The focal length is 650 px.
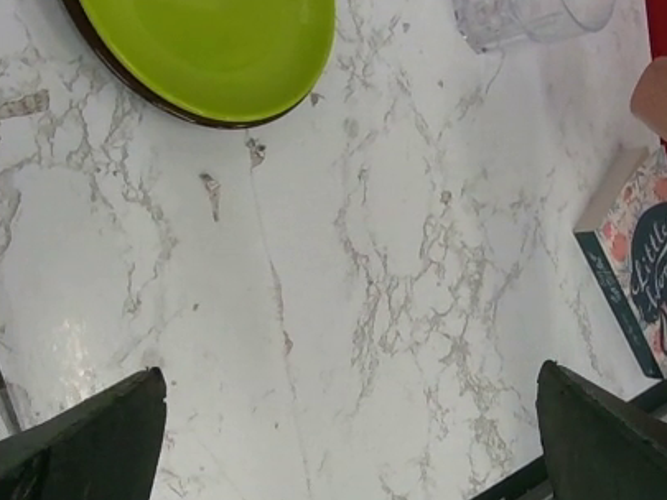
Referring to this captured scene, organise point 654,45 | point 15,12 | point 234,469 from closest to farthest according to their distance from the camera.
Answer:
point 15,12, point 234,469, point 654,45

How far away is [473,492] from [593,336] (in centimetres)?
20.6

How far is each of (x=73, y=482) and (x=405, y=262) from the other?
0.359 meters

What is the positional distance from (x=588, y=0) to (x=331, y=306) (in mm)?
288

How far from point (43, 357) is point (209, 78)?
164mm

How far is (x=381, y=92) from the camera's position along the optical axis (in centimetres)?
44.2

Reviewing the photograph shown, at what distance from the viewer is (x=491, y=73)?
1.694ft

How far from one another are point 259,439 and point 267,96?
19.3 centimetres

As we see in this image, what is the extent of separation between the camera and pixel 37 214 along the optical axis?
303 millimetres

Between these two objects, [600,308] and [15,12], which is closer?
[15,12]

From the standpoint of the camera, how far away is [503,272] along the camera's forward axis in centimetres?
51.1

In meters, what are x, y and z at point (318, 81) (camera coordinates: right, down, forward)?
(-0.009, -0.104, 0.410)

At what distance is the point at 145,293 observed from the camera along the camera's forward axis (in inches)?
13.05

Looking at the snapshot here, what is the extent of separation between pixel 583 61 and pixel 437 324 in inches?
12.23

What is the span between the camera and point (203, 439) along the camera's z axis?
1.129ft

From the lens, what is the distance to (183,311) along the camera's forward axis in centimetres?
34.3

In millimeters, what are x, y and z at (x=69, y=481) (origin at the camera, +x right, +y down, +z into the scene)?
(-41, 36, 99)

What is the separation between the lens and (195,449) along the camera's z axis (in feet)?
1.119

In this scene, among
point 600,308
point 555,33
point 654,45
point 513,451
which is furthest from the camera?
point 654,45

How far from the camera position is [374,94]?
0.439 meters

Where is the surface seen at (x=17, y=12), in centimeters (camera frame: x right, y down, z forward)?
(-14.3, -10.7, 30.6)

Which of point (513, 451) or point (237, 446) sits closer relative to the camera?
point (237, 446)

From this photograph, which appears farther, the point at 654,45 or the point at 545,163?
the point at 654,45
